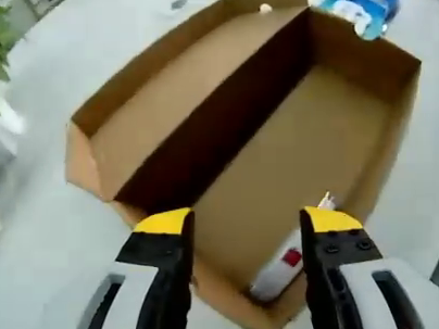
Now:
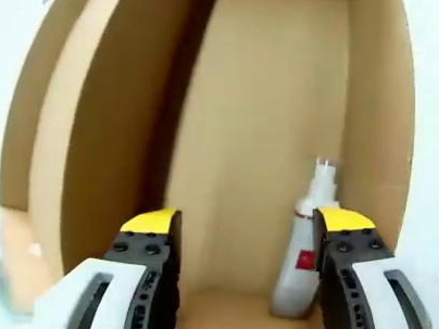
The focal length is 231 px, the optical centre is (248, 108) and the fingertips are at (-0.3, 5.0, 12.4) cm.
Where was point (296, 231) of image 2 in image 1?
[292, 235]
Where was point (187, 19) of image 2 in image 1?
[280, 81]
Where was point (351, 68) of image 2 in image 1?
[371, 154]
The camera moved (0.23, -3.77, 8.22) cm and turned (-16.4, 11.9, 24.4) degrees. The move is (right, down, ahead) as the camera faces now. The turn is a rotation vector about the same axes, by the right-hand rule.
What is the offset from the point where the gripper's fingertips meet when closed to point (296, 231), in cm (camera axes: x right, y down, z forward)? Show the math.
Match in image 1: (292, 235)
Lens distortion: large, but it mostly cancels out here
Corrected for the turn = (292, 235) rotated by (16.4, -11.9, -24.4) degrees = (272, 142)
Disparity in y = 142 − 231 = -89 px
Pixels from centre = 142 − 108 = 34 px
Depth = (focal length × move down − pixels from centre × move ahead) / disparity = (231 × (-3.77) − 34 × 8.22) / (-89) = (-870.87 − 279.48) / (-89) = -1150.35 / (-89) = 12.9 cm
Right of the camera ≈ 3.0 cm
Down from the camera ≈ 7.8 cm
Offset = (right, down, depth) − fingertips = (3.0, 7.8, 12.9) − (-0.3, 5.0, 12.4) = (3.3, 2.8, 0.5) cm
Between the fingers? no
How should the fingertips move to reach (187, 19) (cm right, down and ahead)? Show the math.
Match in image 1: (280, 81)
Lens distortion: too large to triangulate
Estimated depth ≈ 18.7 cm
Right of the camera ≈ -5.4 cm
Down from the camera ≈ -7.9 cm
Offset = (right, down, depth) − fingertips = (-5.4, -7.9, 18.7) − (-0.3, 5.0, 12.4) = (-5.1, -12.9, 6.3) cm
Between the fingers? no
